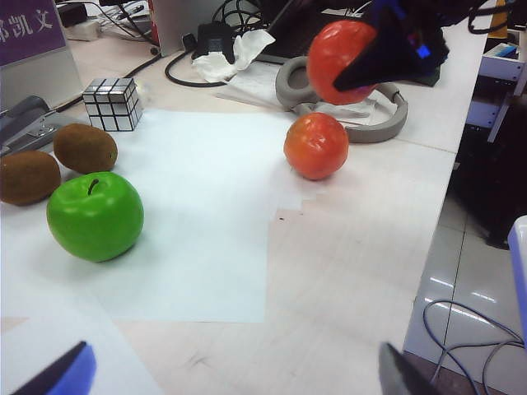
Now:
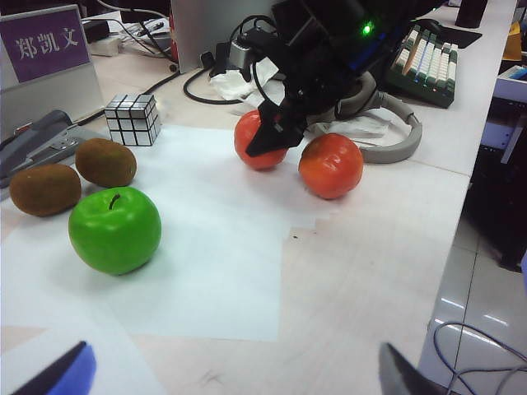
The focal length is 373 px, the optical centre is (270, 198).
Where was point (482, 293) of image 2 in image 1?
[469, 271]
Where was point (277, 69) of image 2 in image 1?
[260, 49]
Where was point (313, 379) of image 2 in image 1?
[300, 358]
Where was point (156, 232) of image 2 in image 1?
[138, 217]
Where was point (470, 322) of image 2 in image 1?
[459, 299]
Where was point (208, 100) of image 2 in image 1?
[191, 83]
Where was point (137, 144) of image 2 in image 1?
[117, 129]
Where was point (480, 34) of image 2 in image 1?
hidden
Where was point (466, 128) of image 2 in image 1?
[452, 106]
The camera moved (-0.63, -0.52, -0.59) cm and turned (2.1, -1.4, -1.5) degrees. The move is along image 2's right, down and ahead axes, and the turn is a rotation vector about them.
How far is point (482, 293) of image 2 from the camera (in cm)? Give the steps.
Match in image 1: (469, 271)
Lens distortion: small
Without the rotation = (469, 271) rotated by (-2.1, 1.4, 1.5) degrees = (480, 292)
Shift in x = 480 − 482 = -2 px, too small to triangulate
Depth ≈ 128.6 cm
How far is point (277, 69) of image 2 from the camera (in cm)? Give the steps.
Match in image 1: (260, 49)
Lens distortion: small
Without the rotation = (260, 49) rotated by (-2.1, 1.4, 1.5) degrees = (273, 65)
Shift in x = 273 − 277 = -4 px, too small to triangulate
Depth ≈ 69.9 cm
